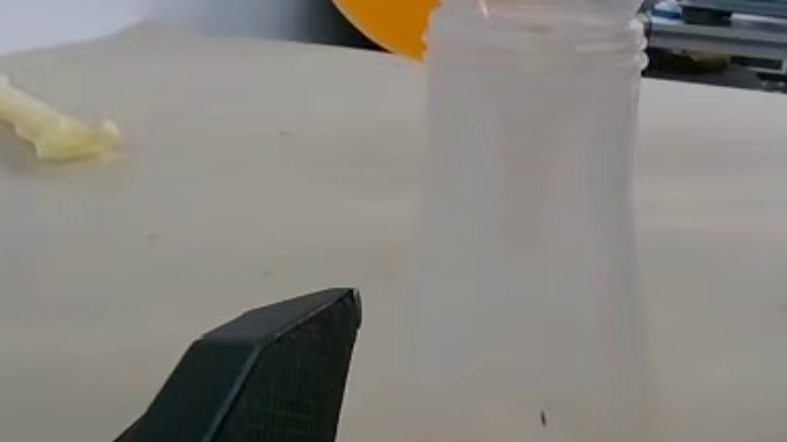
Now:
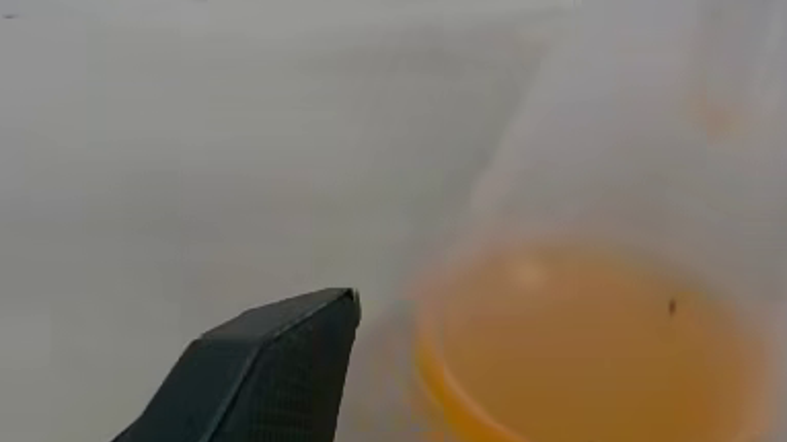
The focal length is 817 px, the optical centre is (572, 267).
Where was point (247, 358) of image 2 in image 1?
on the gripper
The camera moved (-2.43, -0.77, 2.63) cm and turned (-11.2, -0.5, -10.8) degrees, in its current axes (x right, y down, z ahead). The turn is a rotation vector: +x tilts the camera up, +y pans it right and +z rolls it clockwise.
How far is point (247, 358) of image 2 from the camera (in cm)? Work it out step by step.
Match in image 1: it moves with the camera, so can't triangulate
Estimated depth ~ 7.3 cm
